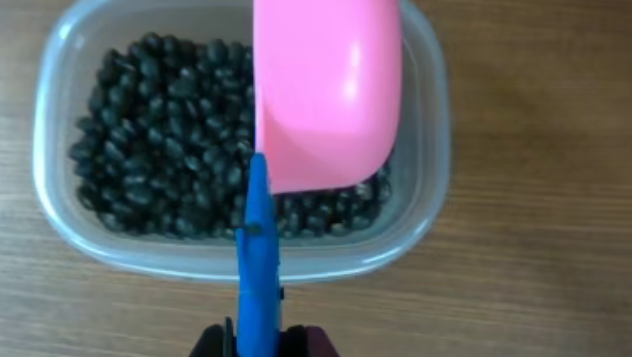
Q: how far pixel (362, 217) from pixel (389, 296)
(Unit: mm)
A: 53 mm
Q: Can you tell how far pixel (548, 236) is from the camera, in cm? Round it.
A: 28 cm
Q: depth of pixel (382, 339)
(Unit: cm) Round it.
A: 27 cm
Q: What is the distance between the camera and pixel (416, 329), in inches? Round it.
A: 11 in
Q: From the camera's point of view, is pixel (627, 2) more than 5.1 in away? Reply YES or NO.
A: YES
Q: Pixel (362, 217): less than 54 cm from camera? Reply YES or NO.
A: YES
